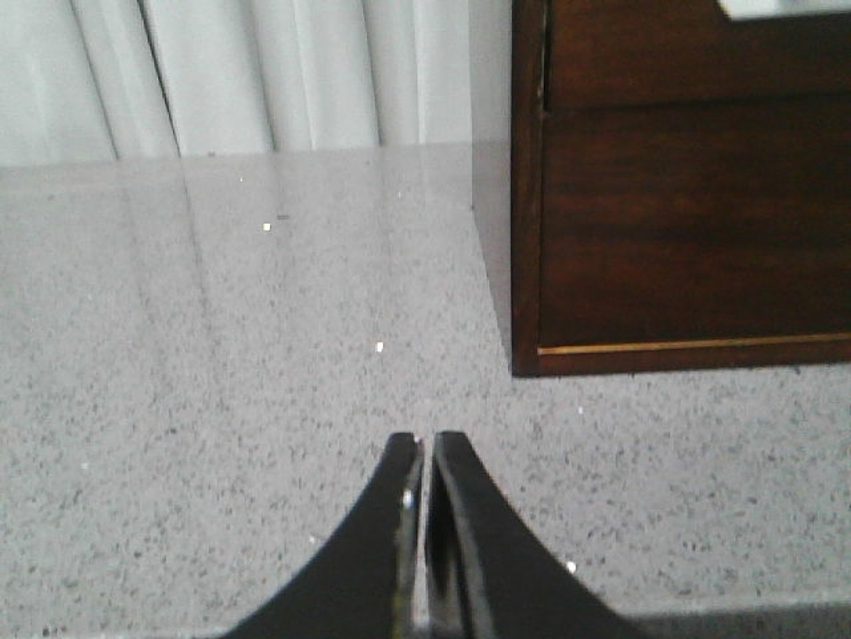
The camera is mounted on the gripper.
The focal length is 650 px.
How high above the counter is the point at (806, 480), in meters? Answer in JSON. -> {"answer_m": 0.000}
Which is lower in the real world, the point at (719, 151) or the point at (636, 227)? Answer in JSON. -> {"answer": "point at (636, 227)"}
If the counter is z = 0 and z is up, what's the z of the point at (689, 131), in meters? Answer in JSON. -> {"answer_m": 0.111}
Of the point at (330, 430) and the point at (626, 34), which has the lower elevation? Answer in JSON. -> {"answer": "point at (330, 430)"}
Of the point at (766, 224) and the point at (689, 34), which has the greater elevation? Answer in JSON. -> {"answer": "point at (689, 34)"}
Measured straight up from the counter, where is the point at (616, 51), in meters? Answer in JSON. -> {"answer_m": 0.142}
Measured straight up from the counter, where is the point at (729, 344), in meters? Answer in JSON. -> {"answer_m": 0.015}
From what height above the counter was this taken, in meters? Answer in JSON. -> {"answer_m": 0.169}
